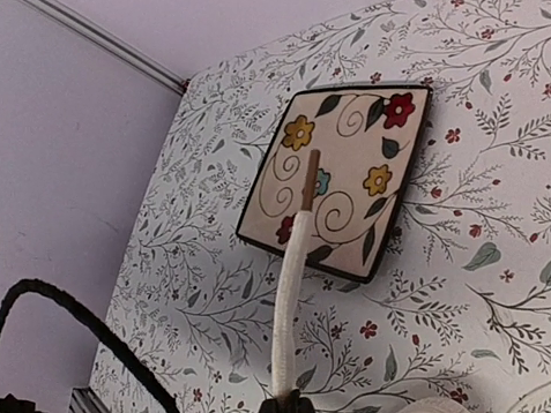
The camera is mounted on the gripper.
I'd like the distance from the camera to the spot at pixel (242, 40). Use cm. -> 68.5 centimetres
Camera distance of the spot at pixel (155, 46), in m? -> 0.766 metres
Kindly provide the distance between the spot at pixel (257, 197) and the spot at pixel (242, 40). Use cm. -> 35.5 centimetres
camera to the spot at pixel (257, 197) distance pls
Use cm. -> 49.2 centimetres
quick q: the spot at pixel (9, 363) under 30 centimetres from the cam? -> nope
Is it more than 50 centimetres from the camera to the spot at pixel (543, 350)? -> nope
